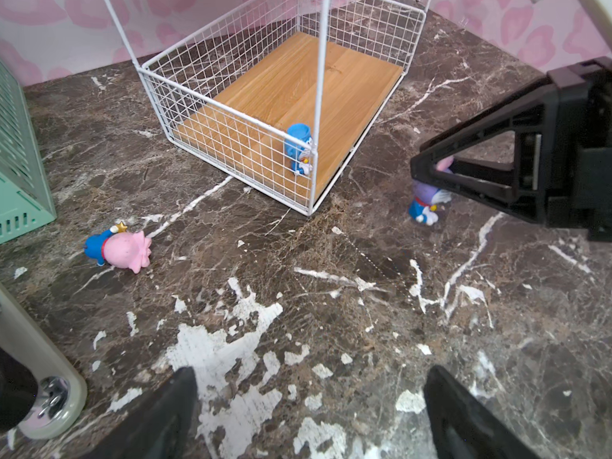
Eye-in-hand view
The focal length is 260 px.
- Estimate the distance between the camera and the pink toy located at x=126, y=250. Tell me briefly.
- 8.7 inches or so.
- Estimate the distance between the camera and the surface at x=437, y=388. Tell me briefly.
- 3.4 inches or so.
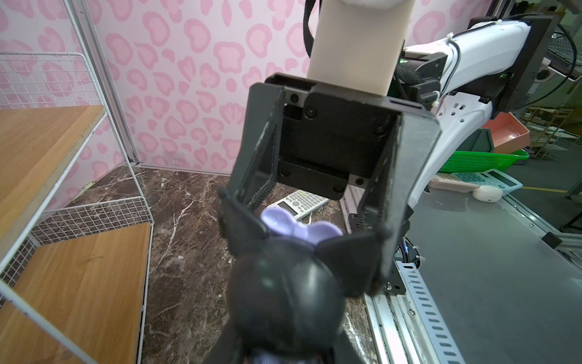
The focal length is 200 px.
- Estimate the distance between the camera and the surface at x=348, y=152. Tell me briefly.
- 5.1 inches or so.
- Estimate the distance between the camera and the surface at x=173, y=24. Tell me briefly.
- 21.4 inches or so.
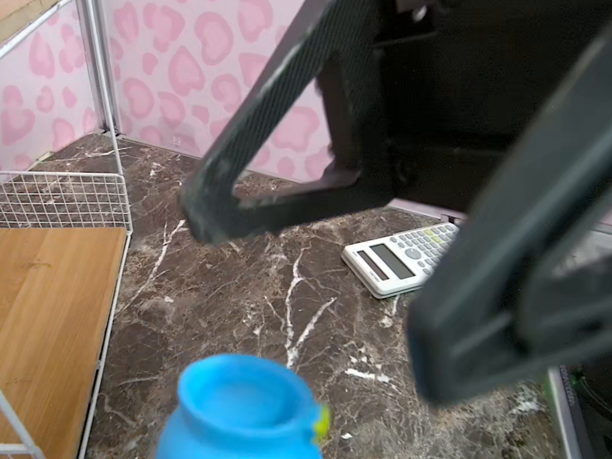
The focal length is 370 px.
- Estimate the distance between the camera and the white calculator located at x=398, y=258. Tell me briefly.
- 18.7 inches or so.
- Estimate the distance between the camera and the surface at x=325, y=44. Tell me briefly.
- 4.5 inches or so.
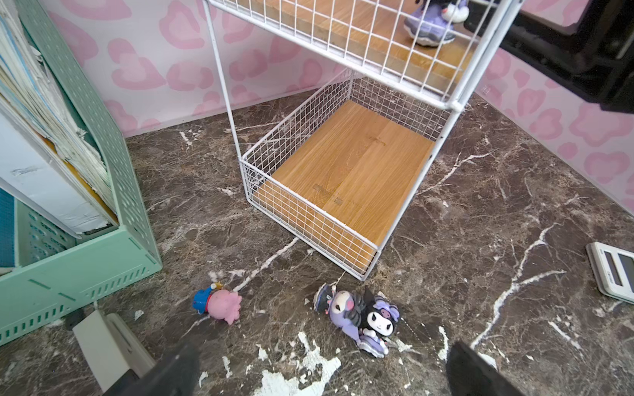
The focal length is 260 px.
- Estimate the distance between the camera and the surface at x=429, y=242. Tell me briefly.
- 14.6 inches or so.
- Estimate the distance between the camera and the surface at x=275, y=280. Tell me briefly.
- 12.7 inches or so.
